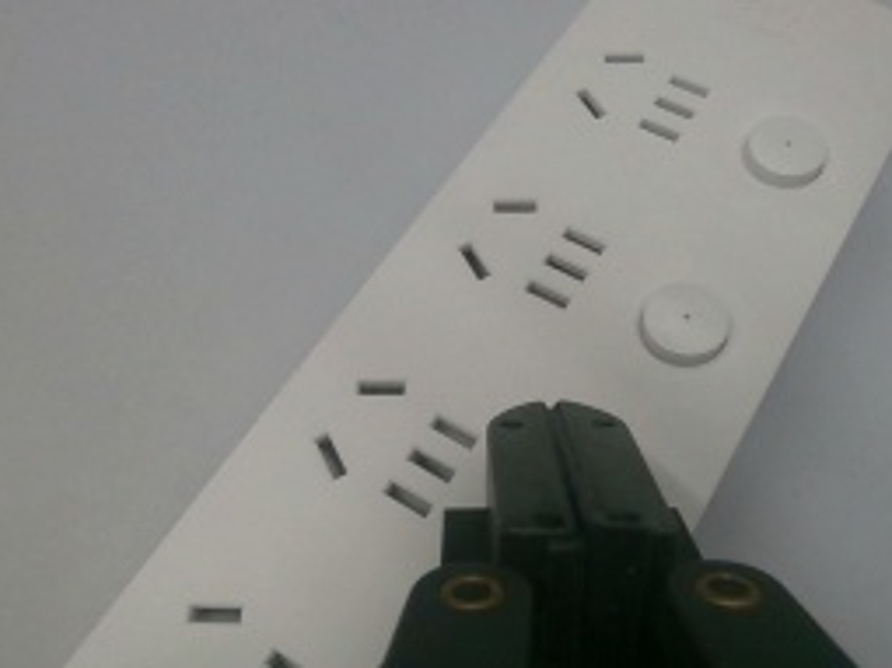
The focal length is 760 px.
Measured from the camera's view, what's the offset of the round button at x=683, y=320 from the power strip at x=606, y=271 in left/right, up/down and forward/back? 0.011m right, 0.009m down, 0.006m back
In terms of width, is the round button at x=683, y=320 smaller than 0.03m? yes
